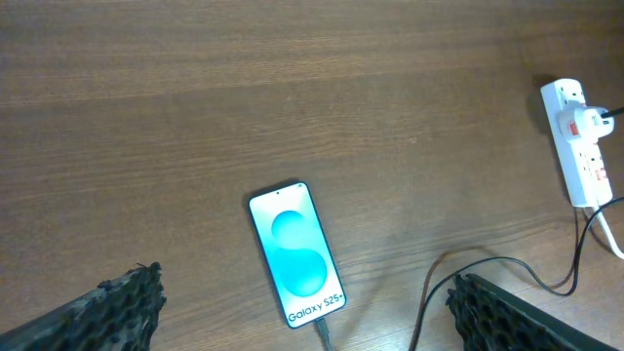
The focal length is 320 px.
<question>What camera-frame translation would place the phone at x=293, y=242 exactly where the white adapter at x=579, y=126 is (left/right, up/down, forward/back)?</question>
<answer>41.8 cm to the right, then 15.1 cm up, then 9.3 cm forward.</answer>
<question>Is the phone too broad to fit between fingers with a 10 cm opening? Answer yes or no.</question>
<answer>No.</answer>
